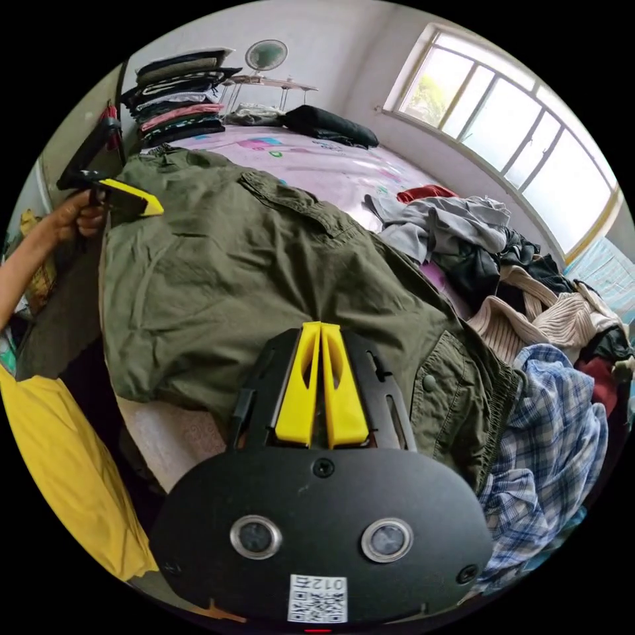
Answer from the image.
Pixel x=456, y=337 is how far from the camera?
=> 20.7 centimeters, roughly.
Pixel x=206, y=311 is how far from the camera?
=> 15.1 centimeters, roughly.
Pixel x=226, y=390 is how far from the camera?
=> 12.5 centimeters, roughly.
